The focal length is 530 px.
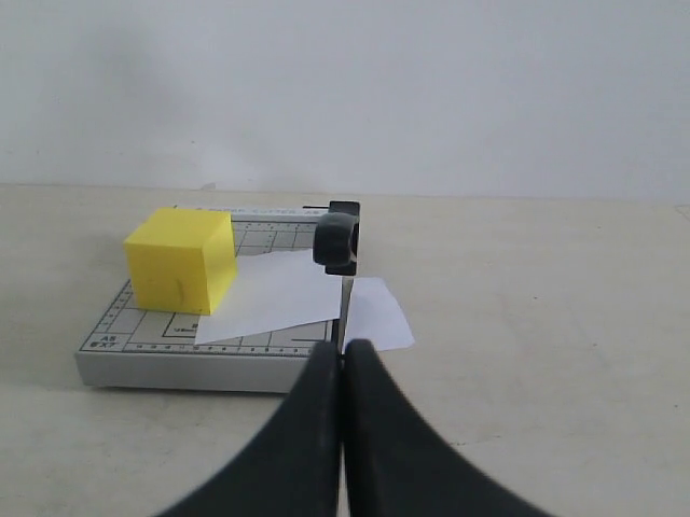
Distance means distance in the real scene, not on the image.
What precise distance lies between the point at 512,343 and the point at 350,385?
1.234ft

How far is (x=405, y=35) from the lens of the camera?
1.956 feet

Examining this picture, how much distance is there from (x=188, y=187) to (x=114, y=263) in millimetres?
192

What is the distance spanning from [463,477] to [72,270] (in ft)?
1.797

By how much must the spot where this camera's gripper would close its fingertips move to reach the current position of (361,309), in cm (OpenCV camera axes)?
(2.0, 3.9, 35.7)

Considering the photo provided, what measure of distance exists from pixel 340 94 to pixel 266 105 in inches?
3.59

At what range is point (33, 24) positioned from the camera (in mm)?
628

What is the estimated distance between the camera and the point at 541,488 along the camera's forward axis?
1.064ft

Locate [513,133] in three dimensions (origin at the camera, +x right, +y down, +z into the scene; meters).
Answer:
(0.209, -0.115, 0.641)

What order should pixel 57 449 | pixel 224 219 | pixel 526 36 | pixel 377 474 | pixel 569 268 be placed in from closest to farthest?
pixel 377 474 < pixel 57 449 < pixel 224 219 < pixel 569 268 < pixel 526 36

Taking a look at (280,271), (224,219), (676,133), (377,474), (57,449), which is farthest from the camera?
(676,133)

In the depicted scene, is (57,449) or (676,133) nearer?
(57,449)

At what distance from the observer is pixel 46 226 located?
0.619 meters

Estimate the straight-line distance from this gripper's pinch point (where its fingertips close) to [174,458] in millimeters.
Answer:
271

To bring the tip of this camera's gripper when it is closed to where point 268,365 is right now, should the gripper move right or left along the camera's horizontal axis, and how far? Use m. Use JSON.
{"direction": "left", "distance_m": 0.049}

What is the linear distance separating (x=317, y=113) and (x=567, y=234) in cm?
32.2

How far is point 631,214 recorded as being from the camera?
2.096ft

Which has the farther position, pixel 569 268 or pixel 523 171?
pixel 523 171

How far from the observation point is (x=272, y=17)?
1.968 ft

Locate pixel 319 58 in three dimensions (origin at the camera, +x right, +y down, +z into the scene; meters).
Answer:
(-0.023, -0.196, 0.617)

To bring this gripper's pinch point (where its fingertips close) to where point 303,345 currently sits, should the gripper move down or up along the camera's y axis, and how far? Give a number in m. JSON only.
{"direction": "down", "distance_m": 0.049}

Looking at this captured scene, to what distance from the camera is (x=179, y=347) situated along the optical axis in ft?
1.247

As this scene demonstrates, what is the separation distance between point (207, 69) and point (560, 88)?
409mm

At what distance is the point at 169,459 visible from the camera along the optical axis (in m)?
0.342

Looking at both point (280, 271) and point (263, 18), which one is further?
point (263, 18)

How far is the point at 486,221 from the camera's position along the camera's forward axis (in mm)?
627

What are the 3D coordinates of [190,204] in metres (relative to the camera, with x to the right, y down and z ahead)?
(-0.188, -0.031, 0.671)
